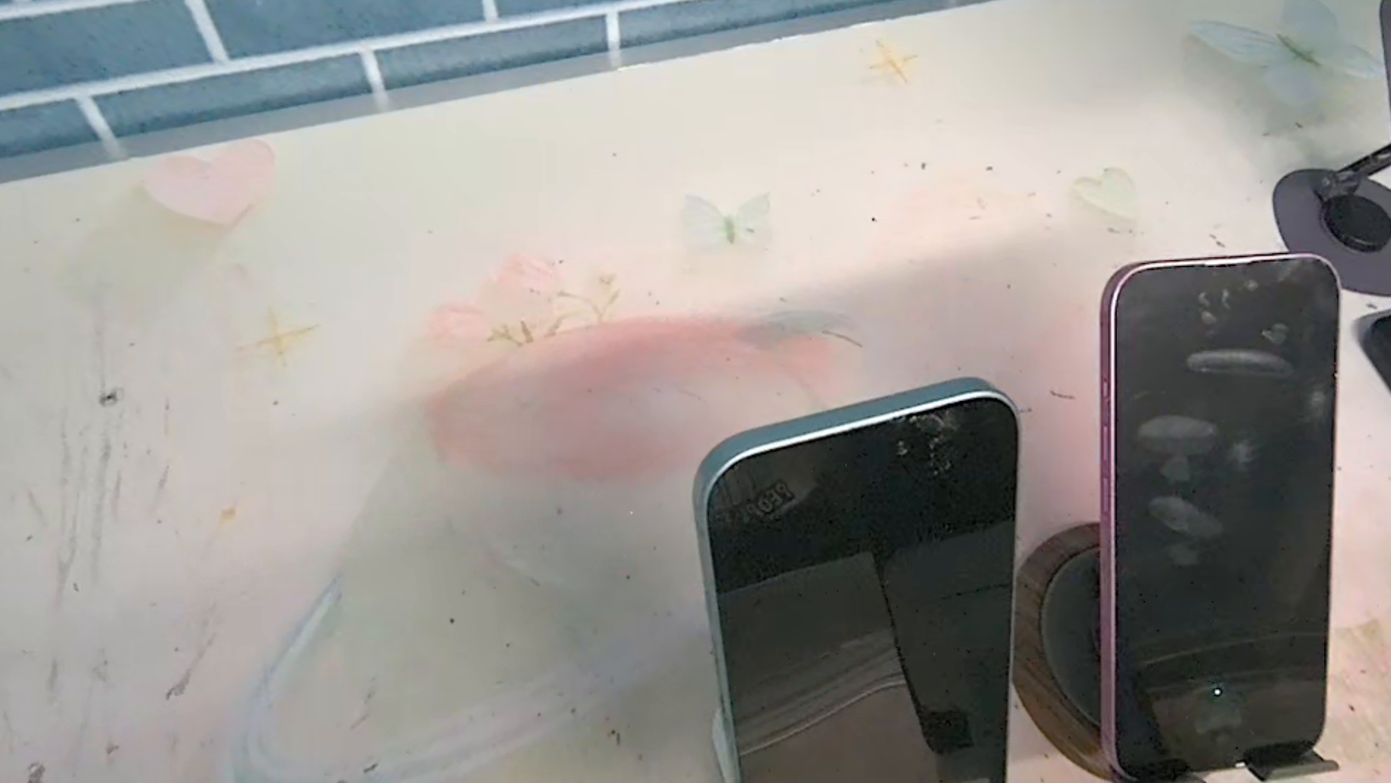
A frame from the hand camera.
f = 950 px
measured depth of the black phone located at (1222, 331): 0.267 meters
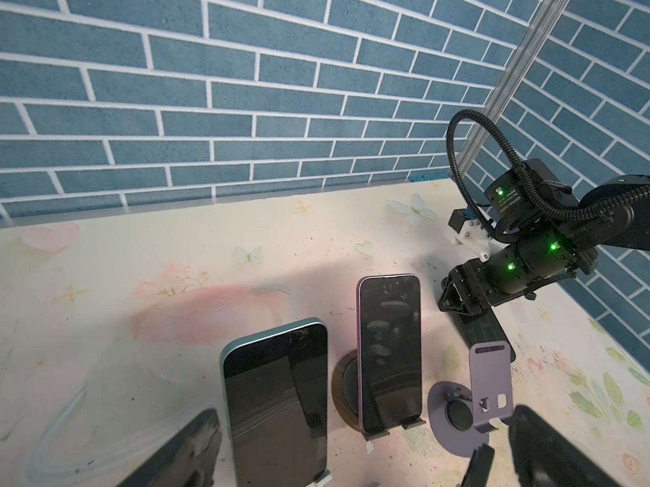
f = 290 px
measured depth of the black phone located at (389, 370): 0.293 meters
